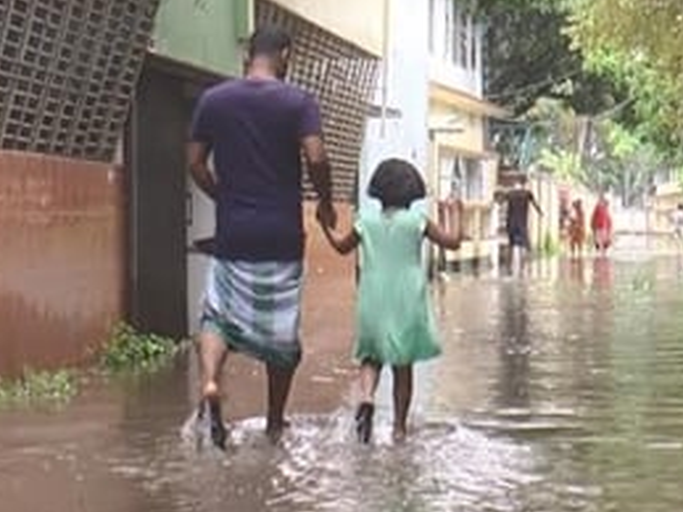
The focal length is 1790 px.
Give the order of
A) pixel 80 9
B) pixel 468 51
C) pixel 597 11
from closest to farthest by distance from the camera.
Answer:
pixel 80 9 < pixel 597 11 < pixel 468 51

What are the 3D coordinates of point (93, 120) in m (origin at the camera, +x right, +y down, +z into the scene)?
(-1.87, -1.03, 13.91)

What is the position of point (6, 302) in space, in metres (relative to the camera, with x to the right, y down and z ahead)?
(-2.13, 0.30, 11.65)

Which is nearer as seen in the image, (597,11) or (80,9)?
(80,9)

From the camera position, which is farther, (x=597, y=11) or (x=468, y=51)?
(x=468, y=51)

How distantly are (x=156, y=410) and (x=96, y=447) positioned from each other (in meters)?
1.76

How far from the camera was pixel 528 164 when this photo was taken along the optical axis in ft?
192

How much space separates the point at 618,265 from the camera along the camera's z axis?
142 feet

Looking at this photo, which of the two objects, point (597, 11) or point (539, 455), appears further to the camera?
point (597, 11)

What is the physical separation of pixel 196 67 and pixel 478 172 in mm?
30047

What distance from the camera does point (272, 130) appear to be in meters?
8.67

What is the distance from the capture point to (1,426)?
987 centimetres

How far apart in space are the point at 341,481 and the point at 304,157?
177 cm

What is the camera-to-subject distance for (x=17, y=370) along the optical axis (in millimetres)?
11863

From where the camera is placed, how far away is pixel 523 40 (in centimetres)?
4715

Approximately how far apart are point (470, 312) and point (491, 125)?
29.1 metres

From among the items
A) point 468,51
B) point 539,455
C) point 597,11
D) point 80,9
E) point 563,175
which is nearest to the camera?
point 539,455

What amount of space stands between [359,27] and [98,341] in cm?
1025

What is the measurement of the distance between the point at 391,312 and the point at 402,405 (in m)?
0.53

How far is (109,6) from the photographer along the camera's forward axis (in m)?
13.5

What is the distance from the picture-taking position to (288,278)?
876 cm

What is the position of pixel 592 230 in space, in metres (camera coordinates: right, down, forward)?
(7.99, -0.81, 56.76)

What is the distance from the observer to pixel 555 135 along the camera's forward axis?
202 ft
